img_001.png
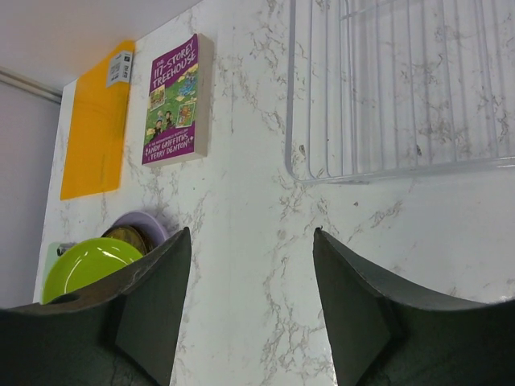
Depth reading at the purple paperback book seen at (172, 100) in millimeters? 509 millimeters.
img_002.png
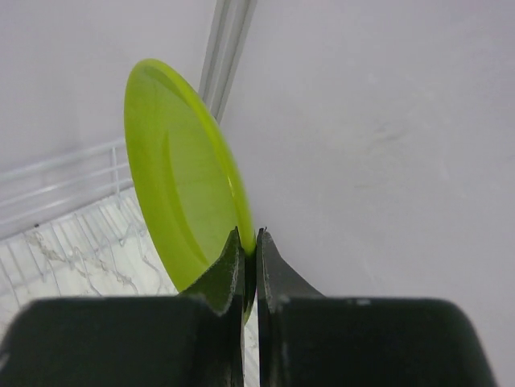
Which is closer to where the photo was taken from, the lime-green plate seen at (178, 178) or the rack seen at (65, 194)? The lime-green plate.
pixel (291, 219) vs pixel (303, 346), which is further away Pixel (291, 219).
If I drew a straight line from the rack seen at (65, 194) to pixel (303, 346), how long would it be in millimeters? 446 millimeters.
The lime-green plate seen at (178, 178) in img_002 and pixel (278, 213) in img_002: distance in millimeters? 255 millimeters.
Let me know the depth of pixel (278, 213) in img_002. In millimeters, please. 445 millimeters.
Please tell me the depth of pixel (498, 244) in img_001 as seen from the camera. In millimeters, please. 263 millimeters.
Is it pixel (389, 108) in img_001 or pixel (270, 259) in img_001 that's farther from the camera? Pixel (270, 259) in img_001.
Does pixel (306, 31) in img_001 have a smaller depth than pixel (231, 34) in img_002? No.
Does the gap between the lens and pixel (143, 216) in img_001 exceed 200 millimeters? Yes.
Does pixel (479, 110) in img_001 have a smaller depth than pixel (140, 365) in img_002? No.
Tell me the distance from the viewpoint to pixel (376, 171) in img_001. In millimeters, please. 332 millimeters.
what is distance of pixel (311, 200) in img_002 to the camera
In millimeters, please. 387 millimeters.
